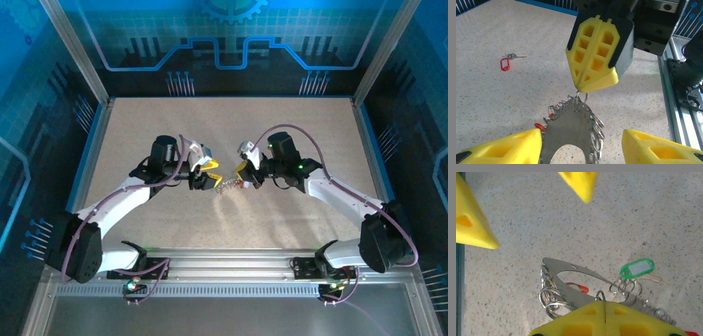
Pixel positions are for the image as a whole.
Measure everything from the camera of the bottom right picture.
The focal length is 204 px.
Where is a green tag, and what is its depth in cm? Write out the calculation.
Location: (637, 267)
Edges: (621, 274), (653, 263)
Span in pixels = √((653 - 621)² + (274 - 263)²) = 34 px
True span ≈ 4.9 cm
Distance = focal length × true span / span in pixels = 204 × 4.9 / 34 = 29.4 cm
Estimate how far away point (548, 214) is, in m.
0.36
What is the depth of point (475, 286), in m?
0.31
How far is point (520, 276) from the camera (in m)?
0.30
